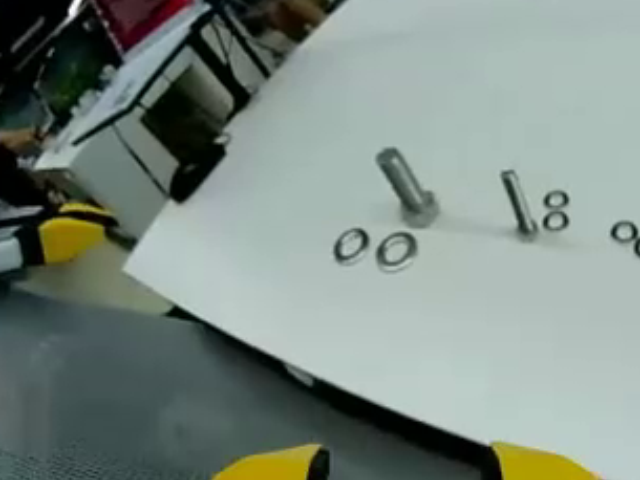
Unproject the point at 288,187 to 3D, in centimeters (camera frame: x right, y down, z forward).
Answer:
(-3.6, -5.9, 50.3)

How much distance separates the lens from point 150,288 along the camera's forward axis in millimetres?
564

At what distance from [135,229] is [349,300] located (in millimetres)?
2547

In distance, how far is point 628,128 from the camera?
11.19 inches

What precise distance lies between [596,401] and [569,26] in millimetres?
423

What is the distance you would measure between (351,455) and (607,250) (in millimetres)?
213

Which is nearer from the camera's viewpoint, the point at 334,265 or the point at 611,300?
the point at 611,300

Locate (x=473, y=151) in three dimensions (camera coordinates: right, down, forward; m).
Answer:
(0.132, -0.078, 0.368)

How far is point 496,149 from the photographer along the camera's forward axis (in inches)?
13.93

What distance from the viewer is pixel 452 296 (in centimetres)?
29.2

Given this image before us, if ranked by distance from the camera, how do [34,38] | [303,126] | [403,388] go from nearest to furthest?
[403,388] → [303,126] → [34,38]

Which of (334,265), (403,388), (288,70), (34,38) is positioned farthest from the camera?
(34,38)

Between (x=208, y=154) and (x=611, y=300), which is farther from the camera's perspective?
(x=208, y=154)

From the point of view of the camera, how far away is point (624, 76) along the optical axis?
319mm

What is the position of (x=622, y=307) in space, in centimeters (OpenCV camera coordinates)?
(17.5, 3.9, 21.5)

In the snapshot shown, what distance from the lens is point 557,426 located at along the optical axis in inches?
7.83

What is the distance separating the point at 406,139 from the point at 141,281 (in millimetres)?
403

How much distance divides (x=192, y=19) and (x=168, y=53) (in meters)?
0.101

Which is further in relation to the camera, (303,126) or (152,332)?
(303,126)

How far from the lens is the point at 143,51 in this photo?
2.916 ft

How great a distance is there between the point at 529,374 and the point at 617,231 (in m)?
0.113

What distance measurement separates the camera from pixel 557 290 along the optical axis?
0.813 feet

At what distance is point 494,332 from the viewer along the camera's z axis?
0.257 metres
